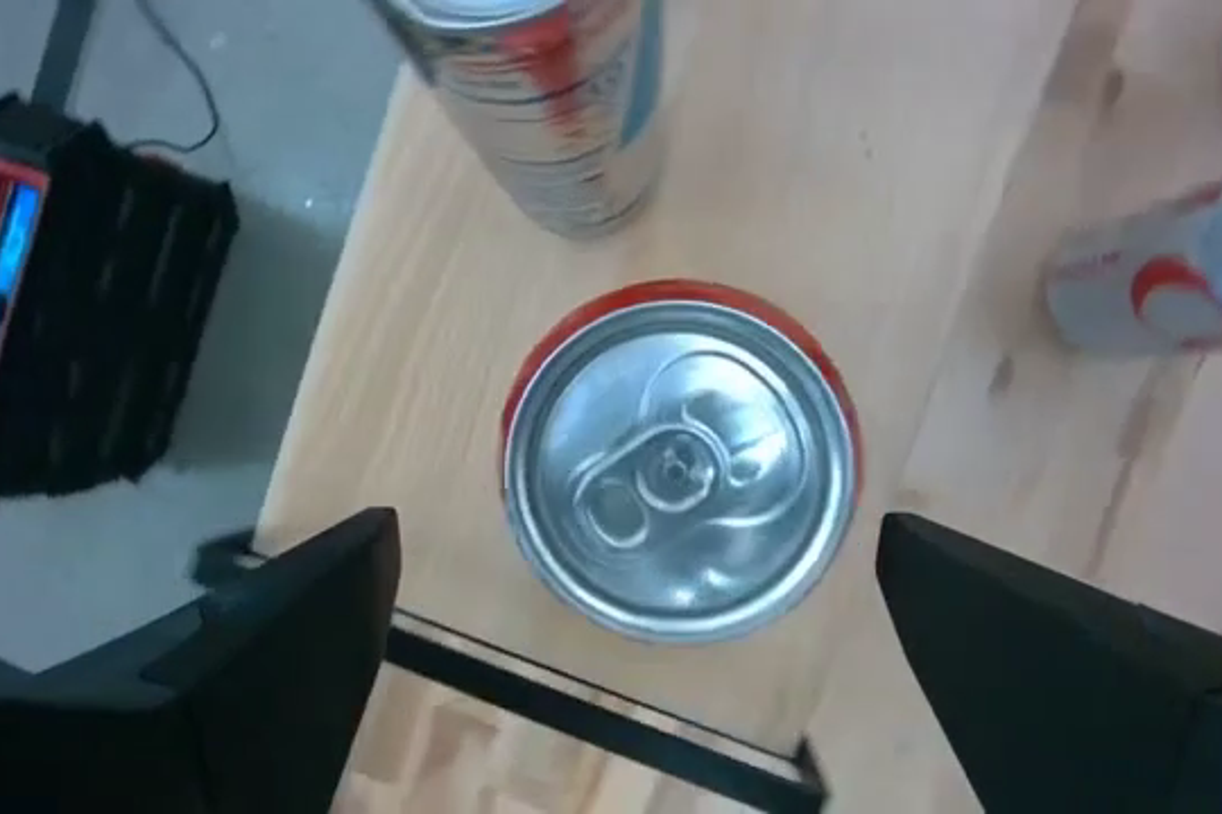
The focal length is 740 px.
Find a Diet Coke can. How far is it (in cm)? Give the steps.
Location: (1168, 281)
Edges: (1165, 205), (1178, 349)
Size in the image = sqrt((1178 - 1165)**2 + (349 - 205)**2) = 145 px
Real size ~ 5.6 cm
Depth = focal length * real size / size in the image = 740 * 5.6 / 145 = 28.6 cm
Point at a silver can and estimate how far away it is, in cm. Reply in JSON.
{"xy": [539, 68], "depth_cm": 11.8}
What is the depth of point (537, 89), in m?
0.125
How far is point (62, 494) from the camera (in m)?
1.088
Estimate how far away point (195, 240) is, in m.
1.164
